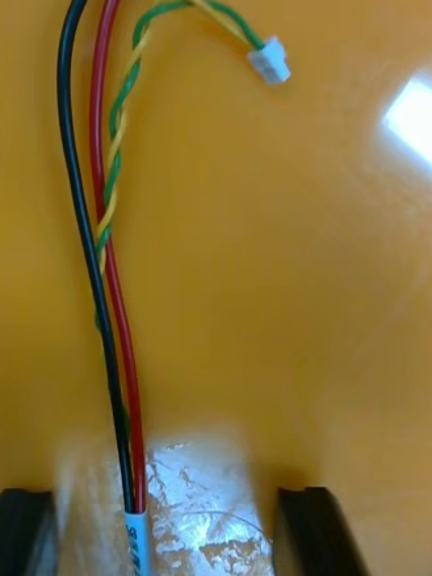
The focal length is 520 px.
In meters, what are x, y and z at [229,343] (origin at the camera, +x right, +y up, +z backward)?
(0.002, -0.010, -0.094)

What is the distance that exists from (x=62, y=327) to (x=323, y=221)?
4.8 centimetres

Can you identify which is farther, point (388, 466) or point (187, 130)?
point (388, 466)

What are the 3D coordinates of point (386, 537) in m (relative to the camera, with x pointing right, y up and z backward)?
(0.035, -0.052, -0.115)

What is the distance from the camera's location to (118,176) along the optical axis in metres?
0.081

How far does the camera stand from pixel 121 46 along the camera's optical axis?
74 mm

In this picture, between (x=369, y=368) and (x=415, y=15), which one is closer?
(x=415, y=15)

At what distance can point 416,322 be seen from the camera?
3.83 inches

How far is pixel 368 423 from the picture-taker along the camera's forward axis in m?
0.104

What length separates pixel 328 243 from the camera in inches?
3.53

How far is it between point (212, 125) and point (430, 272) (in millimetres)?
46

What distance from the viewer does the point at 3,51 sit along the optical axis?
0.072m

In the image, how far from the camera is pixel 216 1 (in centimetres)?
7.3

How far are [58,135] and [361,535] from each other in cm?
10.0

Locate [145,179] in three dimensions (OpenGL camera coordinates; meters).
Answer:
(-0.011, 0.017, -0.082)

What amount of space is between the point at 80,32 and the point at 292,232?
46 mm

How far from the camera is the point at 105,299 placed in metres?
0.087

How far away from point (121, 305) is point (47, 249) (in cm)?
1.6

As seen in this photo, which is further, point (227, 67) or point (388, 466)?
point (388, 466)

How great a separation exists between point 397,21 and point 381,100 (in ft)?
0.038

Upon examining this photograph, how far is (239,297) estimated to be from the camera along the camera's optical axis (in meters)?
0.091
